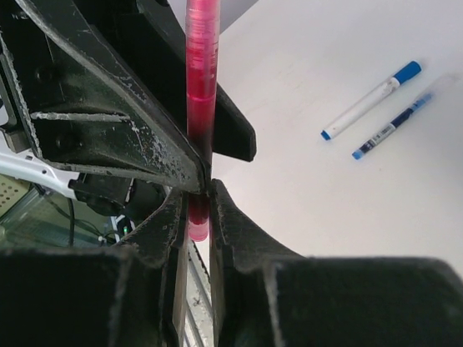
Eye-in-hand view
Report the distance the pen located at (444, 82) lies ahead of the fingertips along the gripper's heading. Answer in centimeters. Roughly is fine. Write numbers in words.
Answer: Twenty-two centimetres.
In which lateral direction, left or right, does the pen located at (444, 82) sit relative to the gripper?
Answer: Right.
